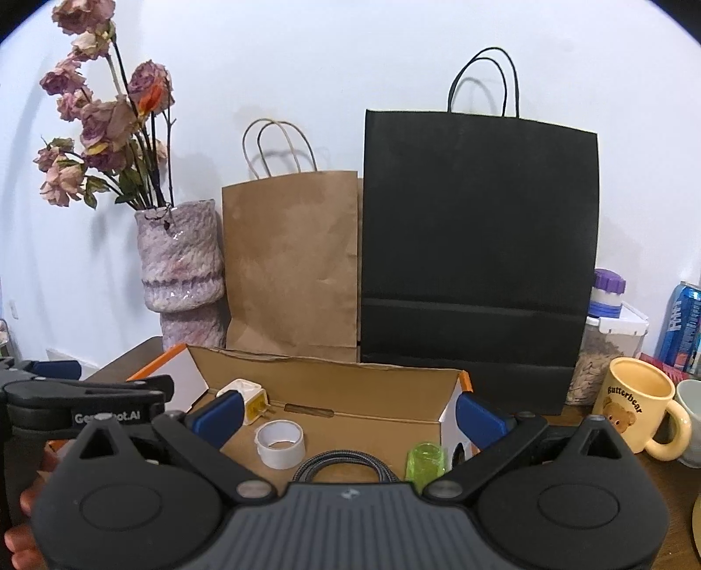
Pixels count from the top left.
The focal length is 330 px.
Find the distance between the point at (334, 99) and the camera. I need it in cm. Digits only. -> 37.3
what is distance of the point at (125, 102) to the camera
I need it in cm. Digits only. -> 24.3
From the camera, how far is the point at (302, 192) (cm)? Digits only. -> 37.4
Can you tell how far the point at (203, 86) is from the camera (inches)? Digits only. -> 15.6
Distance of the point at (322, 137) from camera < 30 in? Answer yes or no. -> Yes.
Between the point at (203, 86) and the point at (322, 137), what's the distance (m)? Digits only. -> 0.243
